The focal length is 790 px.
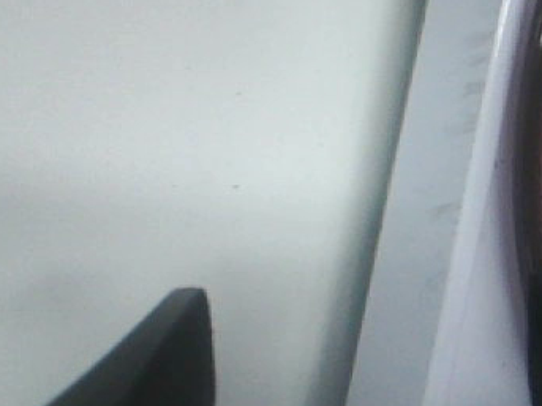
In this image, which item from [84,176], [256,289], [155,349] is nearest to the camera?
[155,349]

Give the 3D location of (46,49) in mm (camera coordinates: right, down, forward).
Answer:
(-48, -33, 175)

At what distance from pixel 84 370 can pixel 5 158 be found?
0.317ft

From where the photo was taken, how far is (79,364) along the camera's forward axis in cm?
19.7

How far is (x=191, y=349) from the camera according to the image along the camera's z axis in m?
0.114

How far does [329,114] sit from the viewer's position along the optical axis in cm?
21.7

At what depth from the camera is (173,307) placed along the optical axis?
10.6cm

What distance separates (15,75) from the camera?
0.173 metres

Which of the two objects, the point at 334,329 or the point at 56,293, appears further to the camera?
the point at 334,329

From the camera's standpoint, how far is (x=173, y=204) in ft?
0.652

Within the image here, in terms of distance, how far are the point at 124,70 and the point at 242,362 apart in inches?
3.37

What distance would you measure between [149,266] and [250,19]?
2.58 inches

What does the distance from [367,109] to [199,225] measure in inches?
2.33

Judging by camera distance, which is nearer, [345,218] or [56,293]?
[56,293]

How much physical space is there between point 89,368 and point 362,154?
5.75 inches

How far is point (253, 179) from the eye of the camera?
20.8 cm

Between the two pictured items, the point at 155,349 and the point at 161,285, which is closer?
the point at 155,349

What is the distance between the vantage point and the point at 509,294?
20.8cm

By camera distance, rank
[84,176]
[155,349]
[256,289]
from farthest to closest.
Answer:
[256,289], [84,176], [155,349]

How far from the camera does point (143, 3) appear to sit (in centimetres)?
18.2

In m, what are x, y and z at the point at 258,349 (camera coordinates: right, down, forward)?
(-0.003, 0.040, 0.222)

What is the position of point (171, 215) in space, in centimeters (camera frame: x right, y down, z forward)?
(-2.4, 0.3, 19.9)

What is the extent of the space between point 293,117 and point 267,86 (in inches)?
0.47
